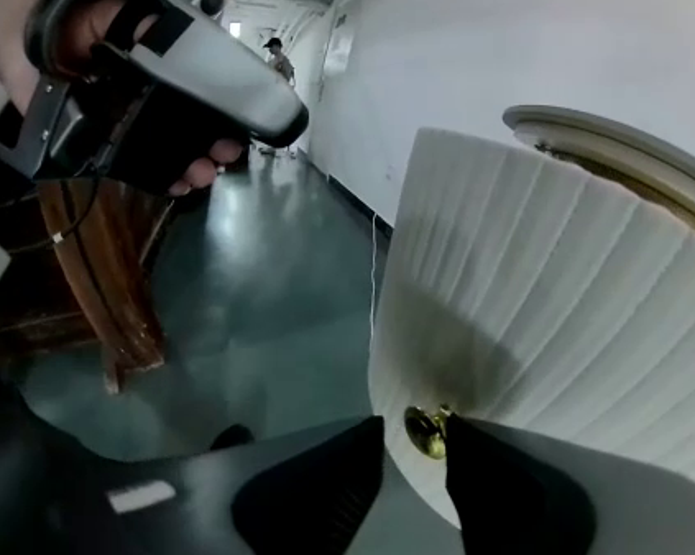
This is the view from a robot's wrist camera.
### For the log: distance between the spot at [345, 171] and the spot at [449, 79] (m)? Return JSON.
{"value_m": 1.272}

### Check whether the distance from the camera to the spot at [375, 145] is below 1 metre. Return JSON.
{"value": false}

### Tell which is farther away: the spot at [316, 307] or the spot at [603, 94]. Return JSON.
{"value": "spot at [316, 307]"}

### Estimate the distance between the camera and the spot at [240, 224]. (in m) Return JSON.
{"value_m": 1.619}

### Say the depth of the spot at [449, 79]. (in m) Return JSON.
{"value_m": 0.943}

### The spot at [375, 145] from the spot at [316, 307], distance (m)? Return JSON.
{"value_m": 1.239}

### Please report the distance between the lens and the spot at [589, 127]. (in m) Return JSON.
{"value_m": 0.128}

